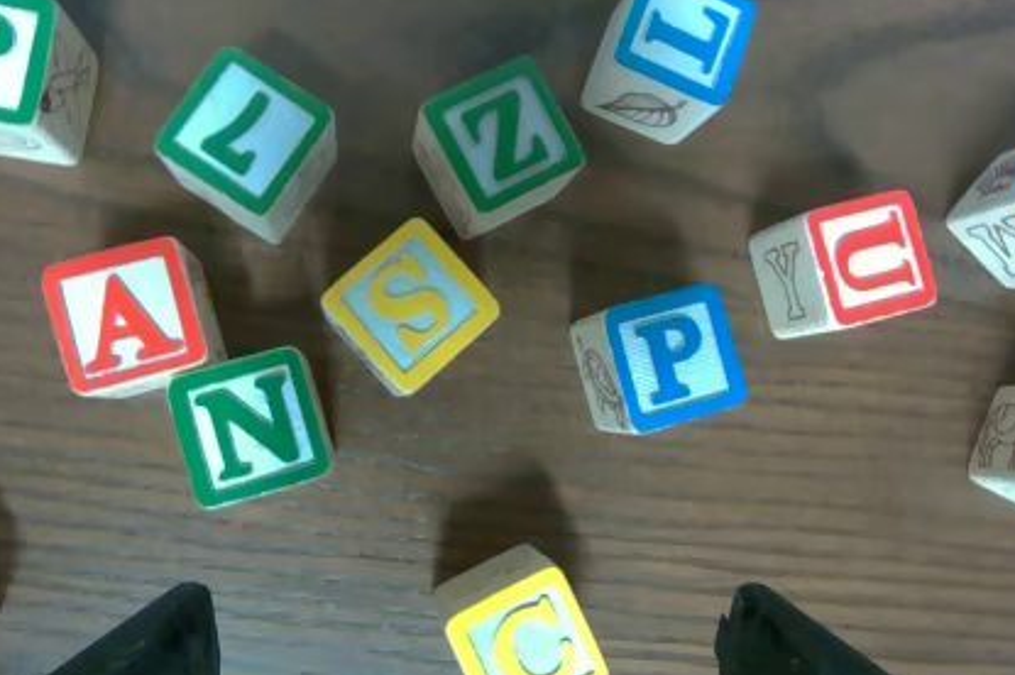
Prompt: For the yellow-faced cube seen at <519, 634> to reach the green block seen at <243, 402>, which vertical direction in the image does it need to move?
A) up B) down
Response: A)

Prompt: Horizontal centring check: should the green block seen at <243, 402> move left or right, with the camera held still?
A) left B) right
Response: B)

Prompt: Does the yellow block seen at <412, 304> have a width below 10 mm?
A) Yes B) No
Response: B)

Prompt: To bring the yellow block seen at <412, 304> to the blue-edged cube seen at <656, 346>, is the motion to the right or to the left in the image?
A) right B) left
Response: A)

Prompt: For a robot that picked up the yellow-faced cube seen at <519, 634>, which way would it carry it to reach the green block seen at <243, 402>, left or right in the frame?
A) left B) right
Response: A)

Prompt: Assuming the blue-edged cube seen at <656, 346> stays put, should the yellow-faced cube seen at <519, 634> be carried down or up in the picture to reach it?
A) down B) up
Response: B)

